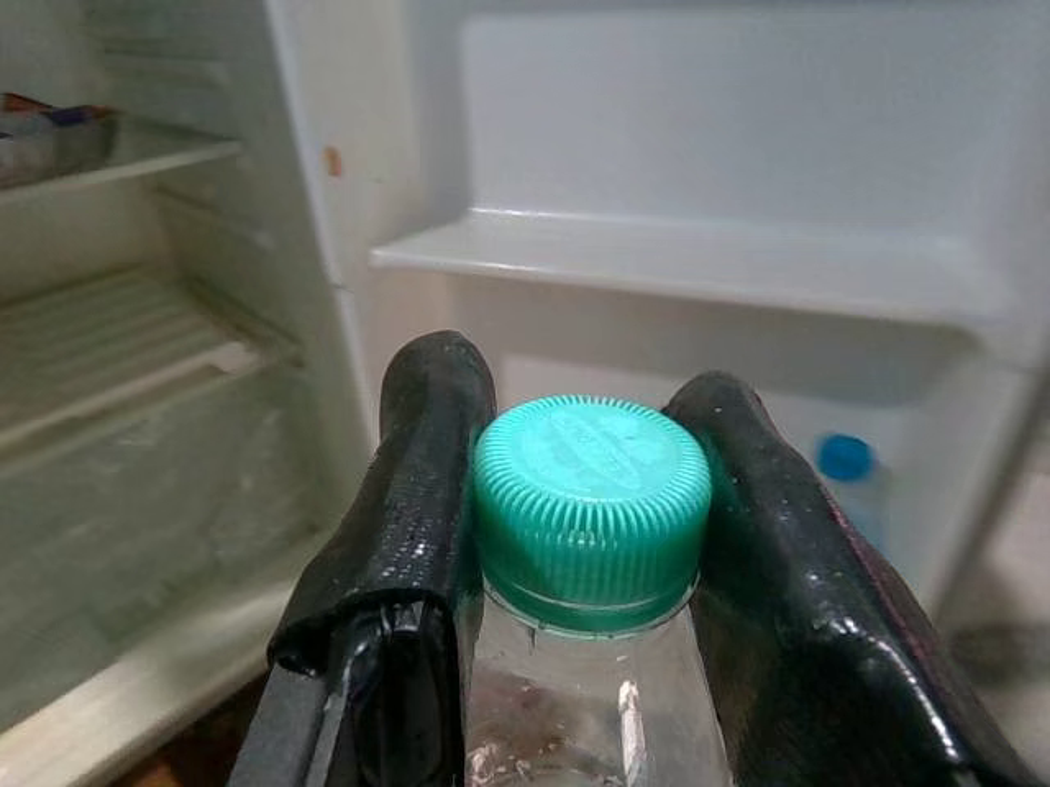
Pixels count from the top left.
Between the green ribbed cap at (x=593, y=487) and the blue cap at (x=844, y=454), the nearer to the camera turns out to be the green ribbed cap.
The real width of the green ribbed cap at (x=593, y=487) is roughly 2.5 cm.
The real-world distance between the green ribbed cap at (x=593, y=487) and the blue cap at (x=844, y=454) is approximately 32.9 cm.
